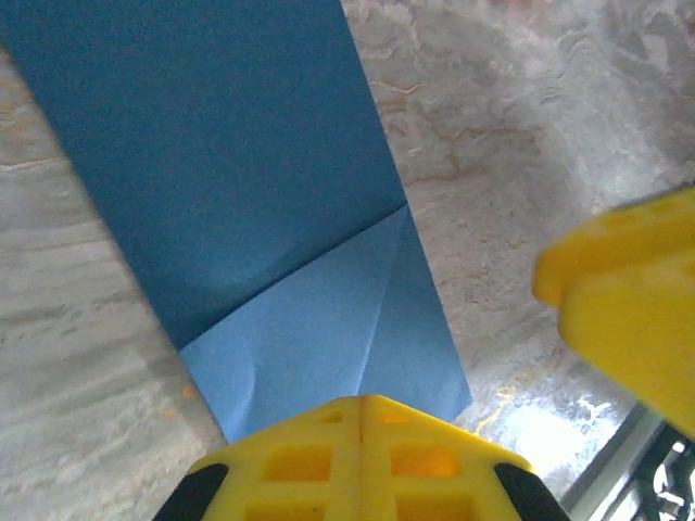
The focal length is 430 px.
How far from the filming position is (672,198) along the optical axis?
0.126 m

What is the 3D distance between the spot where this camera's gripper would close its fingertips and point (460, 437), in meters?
0.028

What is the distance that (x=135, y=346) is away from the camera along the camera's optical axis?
0.115 metres

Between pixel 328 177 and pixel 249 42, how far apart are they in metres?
0.046

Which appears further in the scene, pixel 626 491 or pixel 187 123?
pixel 626 491

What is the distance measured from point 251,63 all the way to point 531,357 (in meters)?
0.179

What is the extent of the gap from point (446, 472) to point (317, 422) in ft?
0.078

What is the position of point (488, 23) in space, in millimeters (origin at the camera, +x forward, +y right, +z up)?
(177, 57, 100)

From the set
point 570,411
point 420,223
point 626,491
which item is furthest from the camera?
point 626,491

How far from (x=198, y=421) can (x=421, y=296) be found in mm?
91

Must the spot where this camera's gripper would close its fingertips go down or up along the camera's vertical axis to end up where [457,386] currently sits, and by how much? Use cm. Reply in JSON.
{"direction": "down", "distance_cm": 1.9}

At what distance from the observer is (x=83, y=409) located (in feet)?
0.358

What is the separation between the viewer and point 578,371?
23.3 cm

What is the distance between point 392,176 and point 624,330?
9.2 cm

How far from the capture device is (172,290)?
0.119 m

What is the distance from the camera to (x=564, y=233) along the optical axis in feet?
0.709

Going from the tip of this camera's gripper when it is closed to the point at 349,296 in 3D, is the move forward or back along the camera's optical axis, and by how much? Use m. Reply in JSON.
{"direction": "forward", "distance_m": 0.057}

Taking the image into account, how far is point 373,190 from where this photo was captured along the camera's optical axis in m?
0.152

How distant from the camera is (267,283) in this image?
0.439ft

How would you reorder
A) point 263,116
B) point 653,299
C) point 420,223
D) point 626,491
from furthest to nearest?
1. point 626,491
2. point 420,223
3. point 263,116
4. point 653,299

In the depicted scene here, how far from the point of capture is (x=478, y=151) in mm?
179

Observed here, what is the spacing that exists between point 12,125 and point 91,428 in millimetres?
77

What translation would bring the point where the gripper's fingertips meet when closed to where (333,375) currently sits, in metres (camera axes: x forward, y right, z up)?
(0.056, -0.008, -0.005)

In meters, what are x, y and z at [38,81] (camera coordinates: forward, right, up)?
(0.099, -0.074, 0.042)

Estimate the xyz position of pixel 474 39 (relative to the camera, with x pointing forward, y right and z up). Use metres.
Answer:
(0.173, 0.050, 0.091)

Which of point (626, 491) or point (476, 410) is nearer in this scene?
point (476, 410)

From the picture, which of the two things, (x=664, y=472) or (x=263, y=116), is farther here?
(x=664, y=472)
